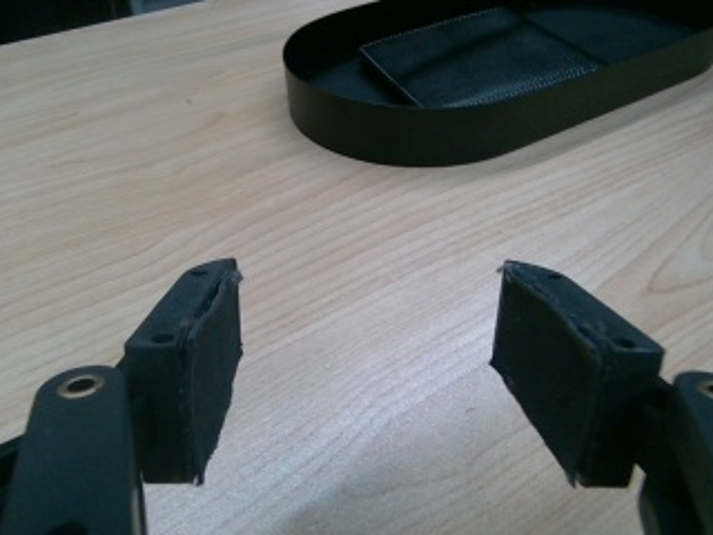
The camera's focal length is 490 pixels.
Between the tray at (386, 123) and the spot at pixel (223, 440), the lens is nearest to the spot at pixel (223, 440).
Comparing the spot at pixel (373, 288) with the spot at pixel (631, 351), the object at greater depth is the spot at pixel (373, 288).
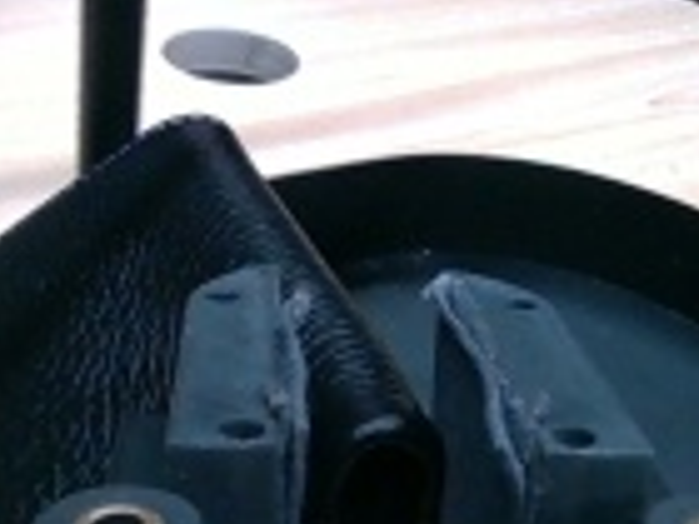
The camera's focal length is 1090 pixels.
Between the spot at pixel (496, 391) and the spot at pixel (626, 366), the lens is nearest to the spot at pixel (496, 391).
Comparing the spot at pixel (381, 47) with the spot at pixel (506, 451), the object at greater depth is the spot at pixel (381, 47).
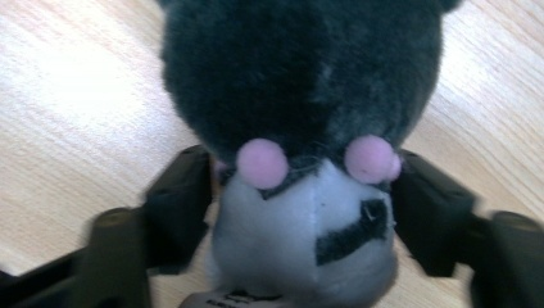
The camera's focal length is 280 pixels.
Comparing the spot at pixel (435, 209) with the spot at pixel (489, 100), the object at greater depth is the spot at pixel (489, 100).
